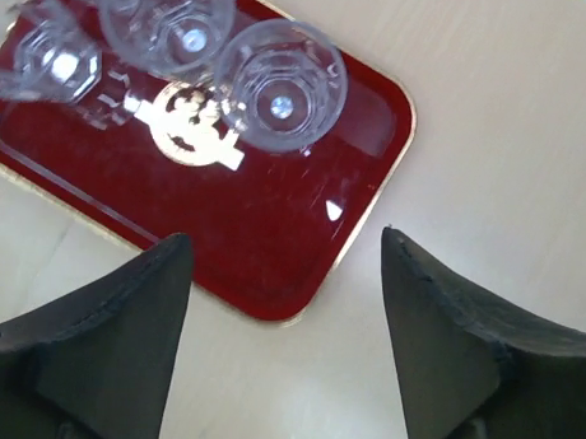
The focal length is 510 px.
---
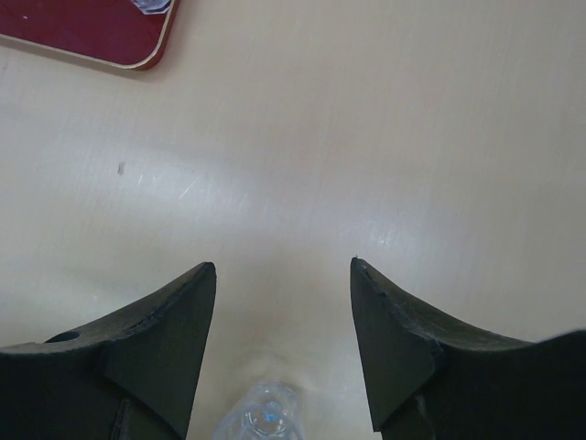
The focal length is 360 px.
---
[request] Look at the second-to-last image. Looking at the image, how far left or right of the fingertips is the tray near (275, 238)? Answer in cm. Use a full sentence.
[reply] The arm's lateral step to align the jaws with the tray near (275, 238) is 1.1 centimetres to the left.
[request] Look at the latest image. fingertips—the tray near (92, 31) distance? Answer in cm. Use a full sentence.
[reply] The distance from the fingertips to the tray near (92, 31) is 31.7 centimetres.
